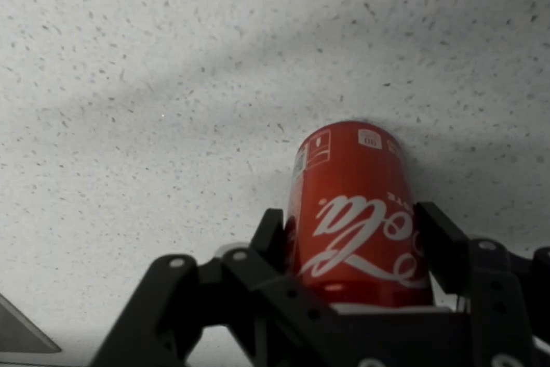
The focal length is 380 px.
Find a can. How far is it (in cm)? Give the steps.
Position in the image: (354, 199)
Edge pixels: (288, 234), (413, 207)
Size in pixels = √((413 - 288)² + (234 - 207)²) = 128 px
True size ≈ 5.1 cm
Depth = focal length × true size / size in pixels = 380 × 5.1 / 128 = 15.1 cm
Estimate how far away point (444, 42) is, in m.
0.159
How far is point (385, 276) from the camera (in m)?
0.124
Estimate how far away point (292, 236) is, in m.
0.149
